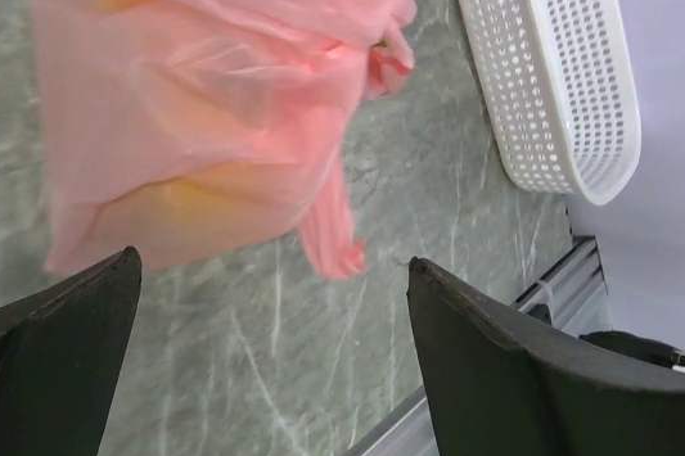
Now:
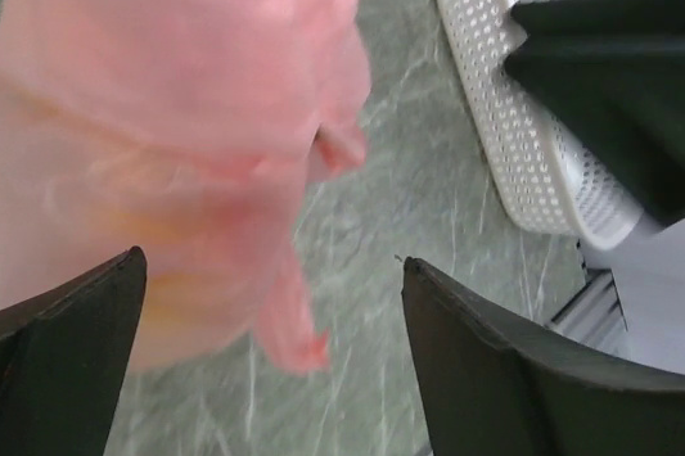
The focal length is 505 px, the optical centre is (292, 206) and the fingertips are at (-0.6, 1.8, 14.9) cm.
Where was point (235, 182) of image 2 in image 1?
[309, 67]
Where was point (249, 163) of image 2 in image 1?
[326, 49]
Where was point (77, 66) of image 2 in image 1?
out of view
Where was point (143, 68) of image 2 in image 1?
out of view
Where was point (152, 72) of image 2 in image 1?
out of view
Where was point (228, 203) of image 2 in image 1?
[297, 90]
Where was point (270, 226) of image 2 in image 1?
[332, 117]
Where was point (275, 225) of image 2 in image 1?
[337, 116]
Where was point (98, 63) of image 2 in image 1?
out of view
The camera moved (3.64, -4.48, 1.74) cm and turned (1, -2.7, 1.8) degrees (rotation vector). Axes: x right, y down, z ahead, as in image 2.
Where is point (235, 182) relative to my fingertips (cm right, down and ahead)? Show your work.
Match in image 1: (309, 67)
Lens distortion: small
With the camera's turn undone = (309, 67) rotated by (-1, 2.7, -1.8) degrees = (329, 75)
Shift in y = 75 − 182 = -107 px
Pixels from centre = 75 − 206 = -131 px
Depth = (focal length × move down − pixels from centre × move ahead) ÷ shift = (505 × (-4.48) − (-131) × 1.74) ÷ (-107) = (-2262.4 − (-227.94)) ÷ (-107) = -2034.46 ÷ (-107) = 19.0 cm
Right of the camera = (x − centre x) × depth ÷ focal length = (235 − 292) × 19.0 ÷ 505 = -2.1 cm
Down from the camera = (y − centre y) × depth ÷ focal length = (182 − 206) × 19.0 ÷ 505 = -0.9 cm
Offset = (right, down, depth) − fingertips = (-2.1, -0.9, 19.0) − (-0.6, 1.8, 14.9) = (-1.5, -2.7, 4.1) cm
Between the fingers? no
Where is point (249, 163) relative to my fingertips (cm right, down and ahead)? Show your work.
Match in image 1: (326, 49)
Lens distortion: small
With the camera's turn undone = (326, 49) rotated by (-1, 2.7, -1.8) degrees = (345, 57)
Shift in y = 57 − 163 = -106 px
Pixels from centre = 57 − 206 = -149 px
Depth = (focal length × move down − pixels from centre × move ahead) ÷ shift = (505 × (-4.48) − (-149) × 1.74) ÷ (-106) = (-2262.4 − (-259.26)) ÷ (-106) = -2003.14 ÷ (-106) = 18.9 cm
Right of the camera = (x − centre x) × depth ÷ focal length = (249 − 292) × 18.9 ÷ 505 = -1.6 cm
Down from the camera = (y − centre y) × depth ÷ focal length = (163 − 206) × 18.9 ÷ 505 = -1.6 cm
Offset = (right, down, depth) − fingertips = (-1.6, -1.6, 18.9) − (-0.6, 1.8, 14.9) = (-1.0, -3.4, 4.0) cm
Between the fingers? no
